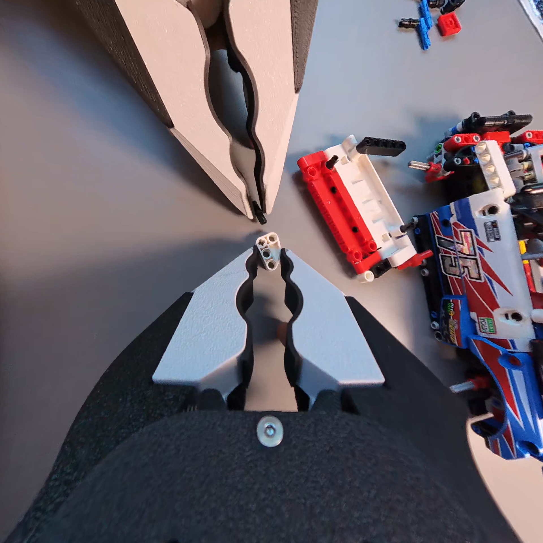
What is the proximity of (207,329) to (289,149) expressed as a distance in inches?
5.68

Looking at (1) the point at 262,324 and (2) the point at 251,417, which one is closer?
(2) the point at 251,417

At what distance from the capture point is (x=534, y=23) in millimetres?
217

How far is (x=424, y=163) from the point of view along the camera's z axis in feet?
0.539

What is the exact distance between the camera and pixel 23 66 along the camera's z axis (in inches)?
5.51

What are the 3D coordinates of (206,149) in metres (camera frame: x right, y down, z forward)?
(-0.032, -0.060, 0.112)

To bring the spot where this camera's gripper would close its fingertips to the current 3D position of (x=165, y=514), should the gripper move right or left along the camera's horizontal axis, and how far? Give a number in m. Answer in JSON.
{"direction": "left", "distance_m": 0.018}

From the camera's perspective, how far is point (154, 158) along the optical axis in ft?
0.490

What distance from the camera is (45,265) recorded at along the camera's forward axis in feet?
0.437

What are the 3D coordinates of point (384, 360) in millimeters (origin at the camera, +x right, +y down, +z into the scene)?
(34, 27, 69)

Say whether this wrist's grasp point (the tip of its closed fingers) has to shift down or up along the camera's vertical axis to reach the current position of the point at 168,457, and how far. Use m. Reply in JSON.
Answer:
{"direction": "down", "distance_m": 0.052}

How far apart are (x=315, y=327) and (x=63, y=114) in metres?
0.197

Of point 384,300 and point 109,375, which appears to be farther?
point 384,300

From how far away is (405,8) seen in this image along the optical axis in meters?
0.194

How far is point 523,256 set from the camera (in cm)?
13.3

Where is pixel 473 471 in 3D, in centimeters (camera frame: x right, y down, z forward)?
(4.2, 4.1, 4.7)

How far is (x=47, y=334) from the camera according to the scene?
0.131 metres

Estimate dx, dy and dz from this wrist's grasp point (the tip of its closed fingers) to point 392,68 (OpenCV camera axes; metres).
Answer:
(0.100, -0.152, 0.034)

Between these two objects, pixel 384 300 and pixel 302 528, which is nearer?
pixel 302 528

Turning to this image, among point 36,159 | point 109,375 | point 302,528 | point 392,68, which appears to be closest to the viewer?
point 302,528

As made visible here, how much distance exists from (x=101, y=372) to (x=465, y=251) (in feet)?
0.783

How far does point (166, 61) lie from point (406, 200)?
6.87 inches

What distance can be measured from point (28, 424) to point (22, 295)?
0.234ft

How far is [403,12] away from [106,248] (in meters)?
0.302

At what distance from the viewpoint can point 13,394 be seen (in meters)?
0.125

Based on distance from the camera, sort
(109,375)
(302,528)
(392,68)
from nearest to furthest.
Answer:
(302,528) < (109,375) < (392,68)

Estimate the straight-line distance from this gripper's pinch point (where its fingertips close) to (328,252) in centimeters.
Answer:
4.3
